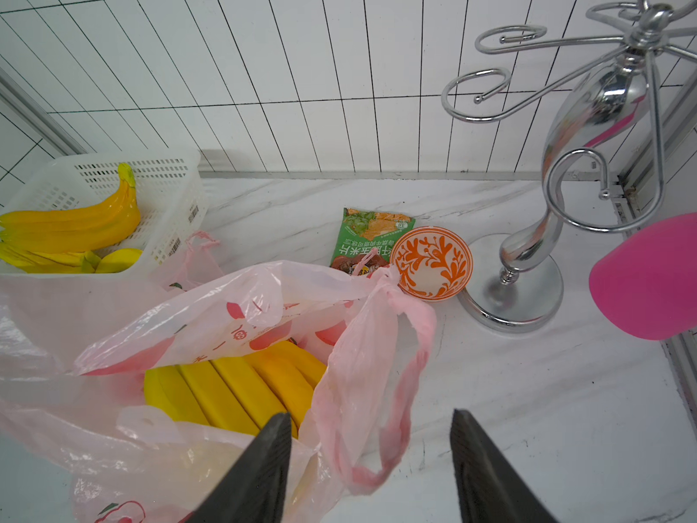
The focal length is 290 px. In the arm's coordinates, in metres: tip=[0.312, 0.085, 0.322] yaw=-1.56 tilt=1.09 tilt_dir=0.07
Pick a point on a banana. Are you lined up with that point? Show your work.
Banana: at (234, 388)
Going straight down, the gripper lands at: (397, 471)
Offset right in the picture: about -0.177 m
Offset up in the picture: about 0.068 m
Picture right, in the arm's axes = (cos(yaw), sin(yaw)) = (cos(-1.56), sin(-1.56)) = (0.011, -1.000)
Picture up, in the arm's axes = (-sin(yaw), cos(yaw)) = (1.000, 0.011)
Move = offset right * picture right + offset up * picture up = -0.177 * (0.011, -1.000) + 0.068 * (1.000, 0.011) = (0.066, 0.178) m
Target = tip + move = (0.312, 0.085) + (0.066, 0.178) = (0.378, 0.263) m
Distance to move = sqrt(0.066^2 + 0.178^2) = 0.190 m
Lined up (within 0.02 m)? 0.190 >= 0.02, so no
